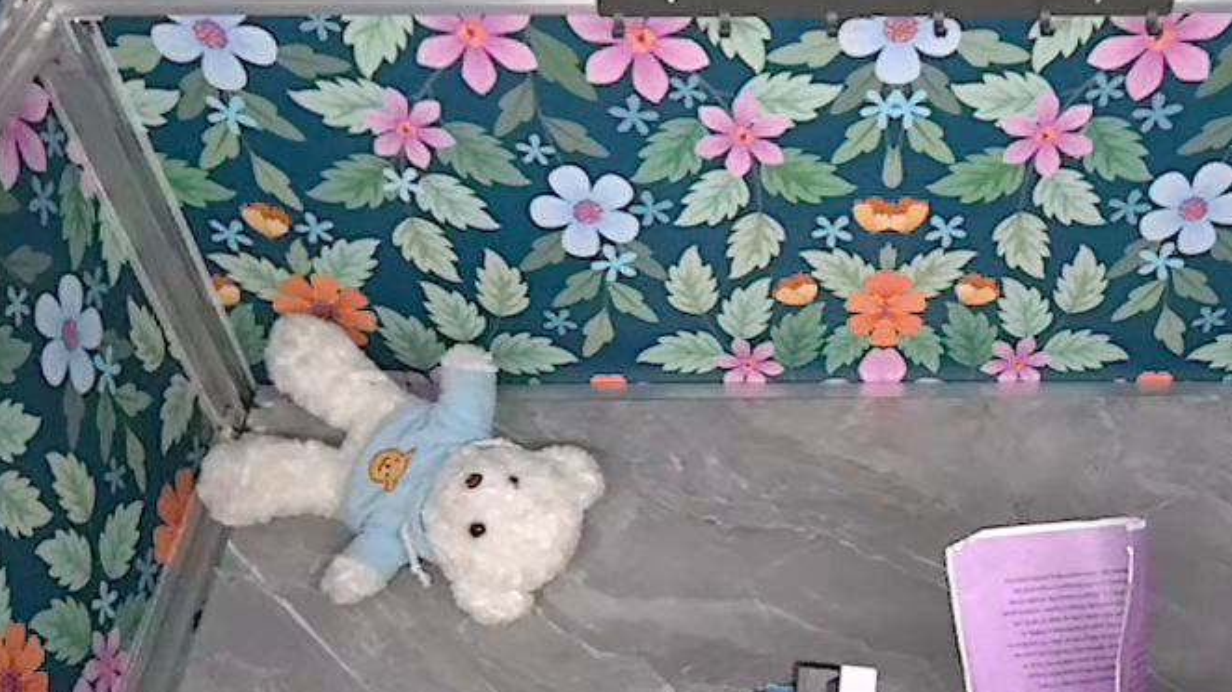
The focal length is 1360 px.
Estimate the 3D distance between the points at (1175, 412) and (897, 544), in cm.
29.6
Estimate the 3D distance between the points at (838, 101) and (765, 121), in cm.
5.8
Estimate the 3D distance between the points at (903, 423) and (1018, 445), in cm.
10.8
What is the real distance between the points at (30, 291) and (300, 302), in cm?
24.2
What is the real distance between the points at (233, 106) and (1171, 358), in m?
0.811
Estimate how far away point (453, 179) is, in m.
1.094
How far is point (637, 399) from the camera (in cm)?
124.0
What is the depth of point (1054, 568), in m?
0.820
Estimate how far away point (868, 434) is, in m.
1.201
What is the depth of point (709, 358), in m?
1.228
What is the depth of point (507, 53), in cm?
100.6
